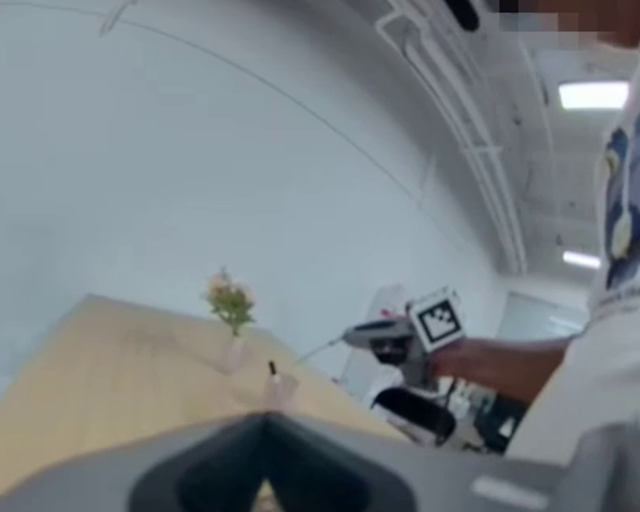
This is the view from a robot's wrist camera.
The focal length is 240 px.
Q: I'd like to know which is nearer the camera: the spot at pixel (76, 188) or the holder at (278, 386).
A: The holder at (278, 386)
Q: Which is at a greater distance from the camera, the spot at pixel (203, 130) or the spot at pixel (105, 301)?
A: The spot at pixel (203, 130)
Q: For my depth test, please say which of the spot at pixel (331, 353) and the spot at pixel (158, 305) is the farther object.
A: The spot at pixel (331, 353)
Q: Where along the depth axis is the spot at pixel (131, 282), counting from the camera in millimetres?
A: 873 mm
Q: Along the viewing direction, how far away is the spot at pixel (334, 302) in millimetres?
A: 1687 mm
